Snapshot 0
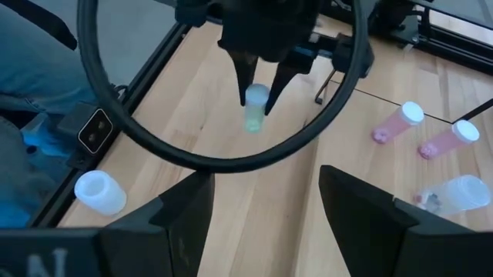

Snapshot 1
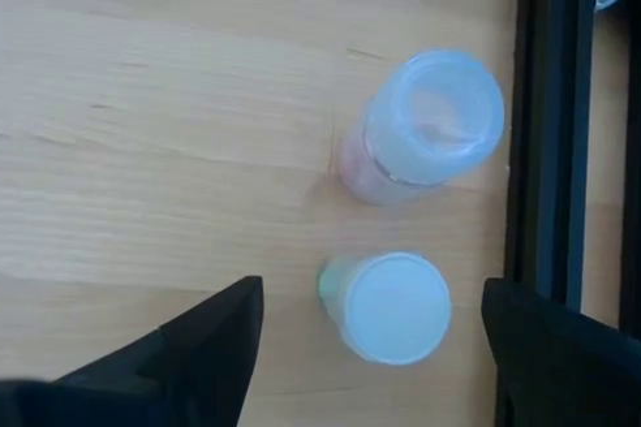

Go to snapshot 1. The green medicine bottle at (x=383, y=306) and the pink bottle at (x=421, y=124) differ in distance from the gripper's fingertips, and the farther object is the pink bottle.
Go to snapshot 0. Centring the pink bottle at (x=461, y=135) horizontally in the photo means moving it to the left.
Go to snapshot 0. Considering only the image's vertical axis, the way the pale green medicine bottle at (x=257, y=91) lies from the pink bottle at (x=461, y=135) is up.
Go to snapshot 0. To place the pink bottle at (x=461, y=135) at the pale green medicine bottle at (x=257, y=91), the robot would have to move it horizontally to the left in the image.
